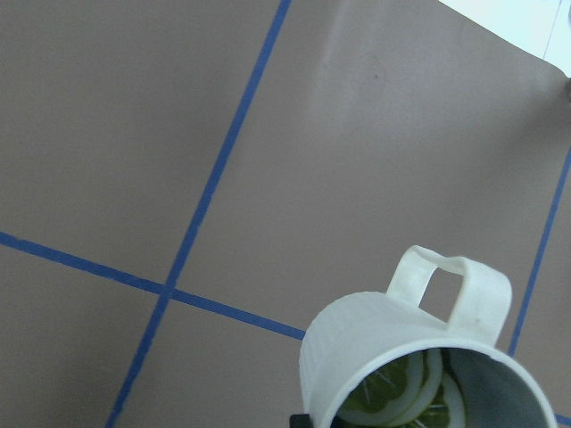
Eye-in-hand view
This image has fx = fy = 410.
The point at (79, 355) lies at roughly 0.37 metres from the camera.
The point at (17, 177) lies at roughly 0.35 metres from the camera.
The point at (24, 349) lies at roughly 0.36 metres from the camera.
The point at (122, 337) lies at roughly 0.38 metres from the camera.
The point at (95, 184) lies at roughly 0.37 metres from the camera.
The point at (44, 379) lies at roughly 0.36 metres from the camera.
